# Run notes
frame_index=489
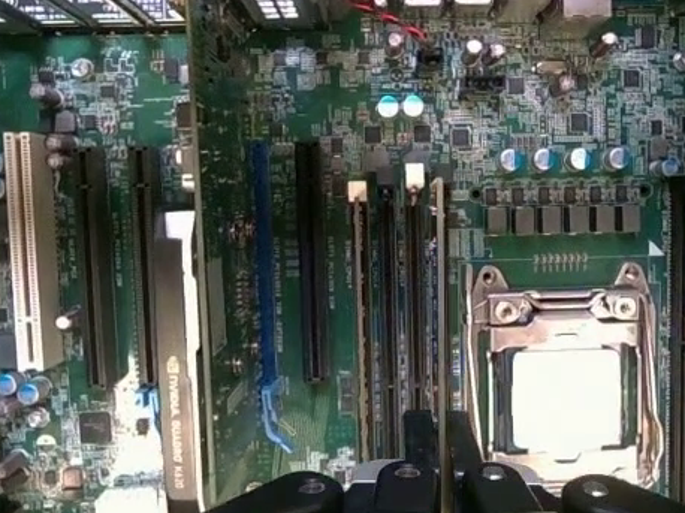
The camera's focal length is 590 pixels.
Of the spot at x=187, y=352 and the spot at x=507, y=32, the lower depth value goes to the spot at x=187, y=352.
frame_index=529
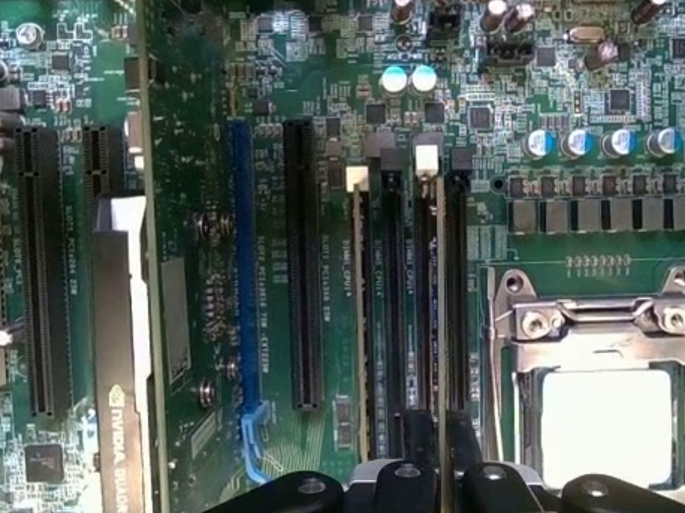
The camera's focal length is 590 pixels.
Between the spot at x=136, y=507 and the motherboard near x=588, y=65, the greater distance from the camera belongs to the motherboard near x=588, y=65.
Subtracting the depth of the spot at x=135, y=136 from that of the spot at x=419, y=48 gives 6.5 cm.
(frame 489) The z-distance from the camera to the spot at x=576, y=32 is 20.8 cm.
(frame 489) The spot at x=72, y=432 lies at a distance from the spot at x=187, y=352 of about 10.8 cm.
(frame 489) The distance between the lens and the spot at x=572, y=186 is 22.0 cm.
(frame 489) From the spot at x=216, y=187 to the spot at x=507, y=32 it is 12.8 cm.
